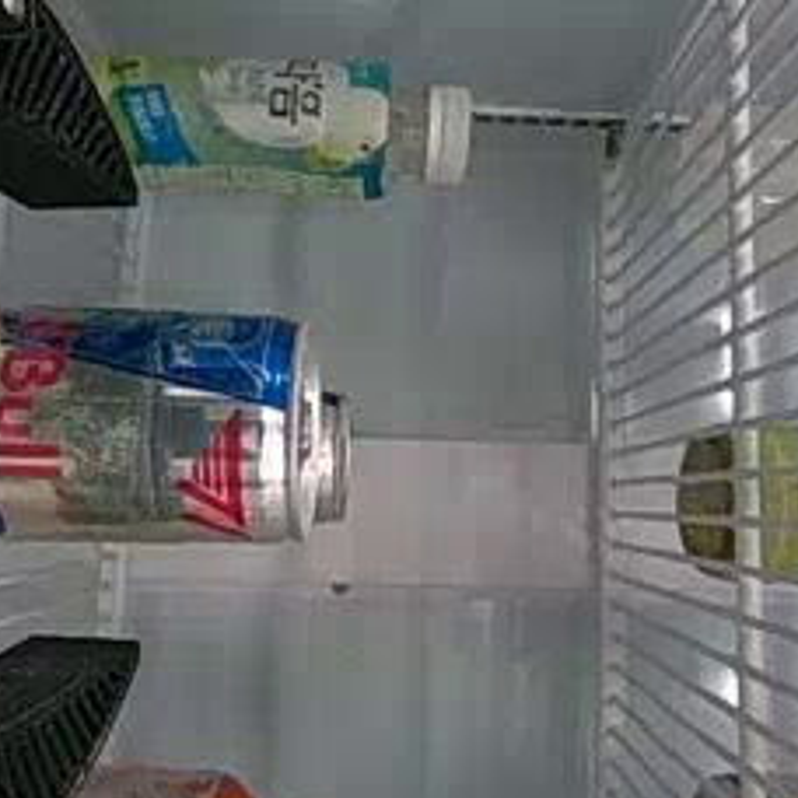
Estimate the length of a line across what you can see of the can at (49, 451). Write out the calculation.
Real span ≈ 4.8 cm
Endpoints: (46, 538), (54, 311)
Apparent span = √((54 - 46)² + (538 - 311)²) = 227 px
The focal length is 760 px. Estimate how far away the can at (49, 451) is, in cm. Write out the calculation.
Depth = focal length × real span / apparent span = 760 × 4.8 / 227 = 16.1 cm
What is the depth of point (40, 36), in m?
0.132
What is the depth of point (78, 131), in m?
0.152
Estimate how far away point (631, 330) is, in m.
0.434
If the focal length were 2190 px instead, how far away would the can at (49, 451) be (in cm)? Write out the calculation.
Depth = focal length × real span / apparent span = 2190 × 4.8 / 227 = 46.3 cm
